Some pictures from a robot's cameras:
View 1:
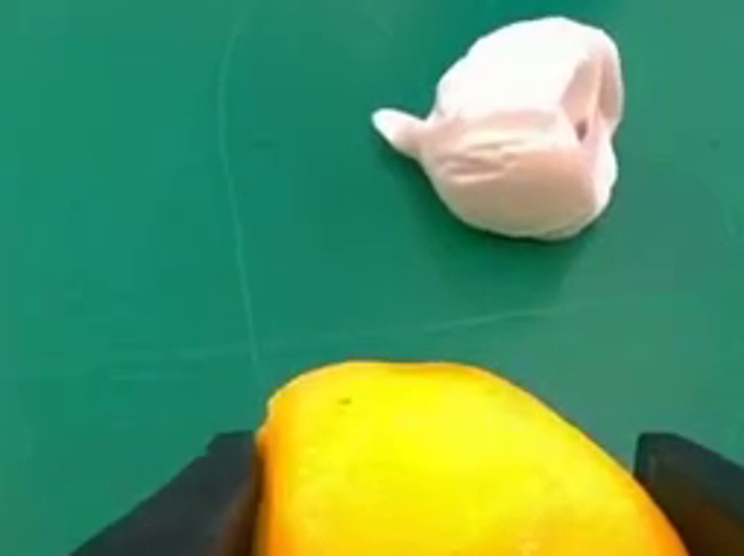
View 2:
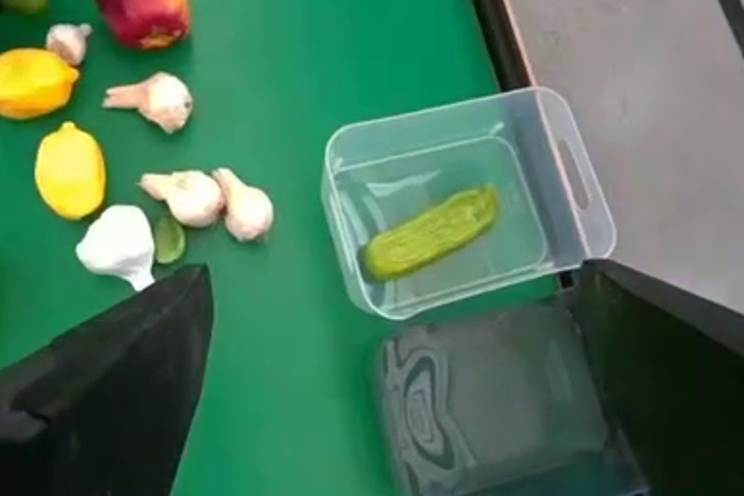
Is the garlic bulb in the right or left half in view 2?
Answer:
left
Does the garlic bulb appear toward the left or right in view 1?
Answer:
right
